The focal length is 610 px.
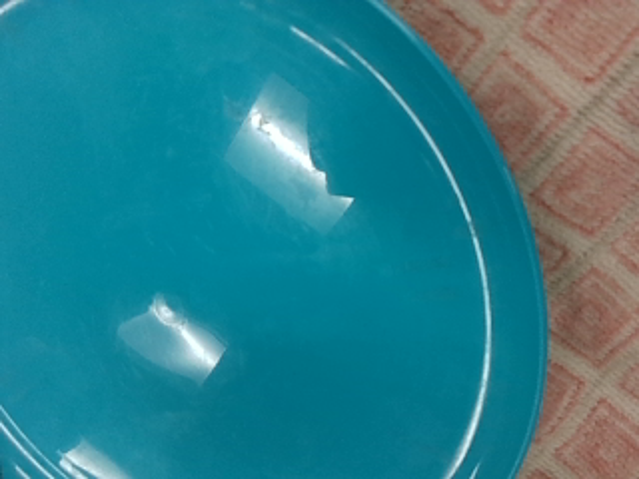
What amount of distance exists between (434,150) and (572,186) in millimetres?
27

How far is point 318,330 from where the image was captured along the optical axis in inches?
5.58

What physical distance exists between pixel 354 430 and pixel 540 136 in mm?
79

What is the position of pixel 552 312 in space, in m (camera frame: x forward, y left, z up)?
(0.132, -0.048, -0.016)

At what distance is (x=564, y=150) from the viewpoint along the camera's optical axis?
115 mm

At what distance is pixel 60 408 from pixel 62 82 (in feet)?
0.30

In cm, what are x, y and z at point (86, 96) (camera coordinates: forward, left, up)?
(14.2, 5.6, 3.3)

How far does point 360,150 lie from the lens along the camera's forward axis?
126 mm

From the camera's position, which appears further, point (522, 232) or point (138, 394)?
point (138, 394)

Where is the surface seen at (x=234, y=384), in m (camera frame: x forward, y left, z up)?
(0.154, 0.024, -0.037)

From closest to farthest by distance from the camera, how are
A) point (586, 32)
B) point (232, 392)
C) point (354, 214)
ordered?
point (586, 32) → point (354, 214) → point (232, 392)

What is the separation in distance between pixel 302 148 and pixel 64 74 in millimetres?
60

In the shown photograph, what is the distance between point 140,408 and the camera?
0.543ft

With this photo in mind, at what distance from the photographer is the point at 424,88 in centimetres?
11.4

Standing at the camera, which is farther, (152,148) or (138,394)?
(138,394)

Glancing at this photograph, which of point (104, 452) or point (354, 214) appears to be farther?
point (104, 452)

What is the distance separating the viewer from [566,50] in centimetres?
11.0

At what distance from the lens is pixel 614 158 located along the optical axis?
115mm

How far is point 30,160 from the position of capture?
15.3 cm

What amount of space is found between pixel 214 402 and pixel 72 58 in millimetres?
90

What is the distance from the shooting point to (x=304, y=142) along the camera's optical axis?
130 millimetres

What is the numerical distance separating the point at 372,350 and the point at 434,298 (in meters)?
0.02

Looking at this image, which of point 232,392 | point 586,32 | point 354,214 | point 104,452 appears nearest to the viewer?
point 586,32
